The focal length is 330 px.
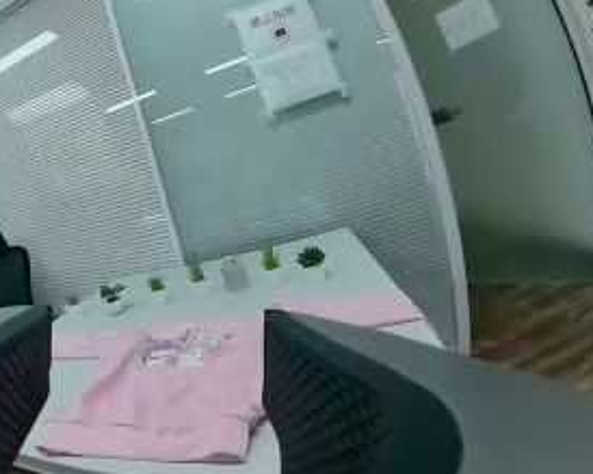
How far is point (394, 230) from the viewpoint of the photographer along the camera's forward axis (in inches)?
56.09

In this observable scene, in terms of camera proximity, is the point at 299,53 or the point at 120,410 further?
the point at 299,53

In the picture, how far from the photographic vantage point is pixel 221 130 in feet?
4.22

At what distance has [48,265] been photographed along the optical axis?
1.39 m

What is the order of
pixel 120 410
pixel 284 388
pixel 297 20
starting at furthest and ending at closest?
pixel 297 20 > pixel 120 410 > pixel 284 388

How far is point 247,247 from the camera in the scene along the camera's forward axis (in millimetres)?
1405

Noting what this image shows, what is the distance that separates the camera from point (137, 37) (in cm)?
115.2

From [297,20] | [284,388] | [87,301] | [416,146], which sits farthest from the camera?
[416,146]

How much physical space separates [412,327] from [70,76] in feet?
5.35

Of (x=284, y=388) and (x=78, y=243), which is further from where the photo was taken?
(x=78, y=243)

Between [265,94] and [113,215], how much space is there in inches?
34.39

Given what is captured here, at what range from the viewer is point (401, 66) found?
1.26 m

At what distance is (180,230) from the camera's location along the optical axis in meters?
1.38

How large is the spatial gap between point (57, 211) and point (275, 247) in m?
1.08

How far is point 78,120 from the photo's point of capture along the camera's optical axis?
1.22 m

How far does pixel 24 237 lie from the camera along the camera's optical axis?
1.35 metres

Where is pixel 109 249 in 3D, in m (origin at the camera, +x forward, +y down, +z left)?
(1.379, 0.095, 0.850)

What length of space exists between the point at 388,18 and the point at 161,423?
148.1cm

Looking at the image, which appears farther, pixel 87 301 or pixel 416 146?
pixel 416 146

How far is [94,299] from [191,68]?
103.9 centimetres

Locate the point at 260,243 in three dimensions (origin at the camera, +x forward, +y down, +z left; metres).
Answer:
(1.403, 0.028, 0.144)

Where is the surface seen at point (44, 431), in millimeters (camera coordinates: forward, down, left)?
(404, 344, 355)

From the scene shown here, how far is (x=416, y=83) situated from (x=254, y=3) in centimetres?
73.7
